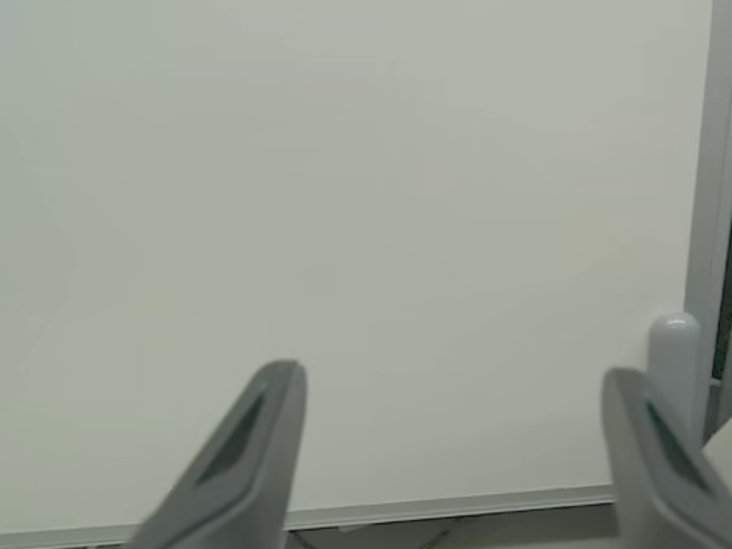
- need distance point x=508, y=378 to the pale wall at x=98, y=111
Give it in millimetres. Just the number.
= 340
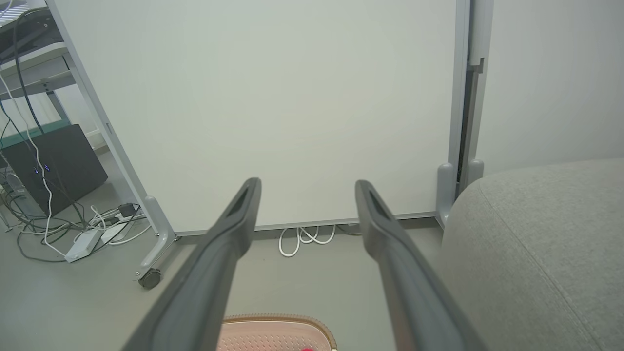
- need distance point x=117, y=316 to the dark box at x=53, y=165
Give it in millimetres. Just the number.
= 1373
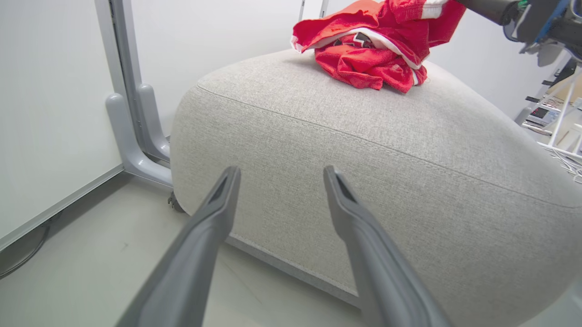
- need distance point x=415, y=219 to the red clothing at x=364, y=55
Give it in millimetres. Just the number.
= 219
